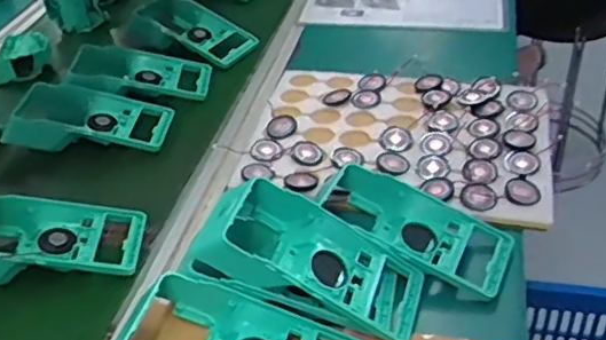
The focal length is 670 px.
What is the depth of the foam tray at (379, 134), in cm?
74.0
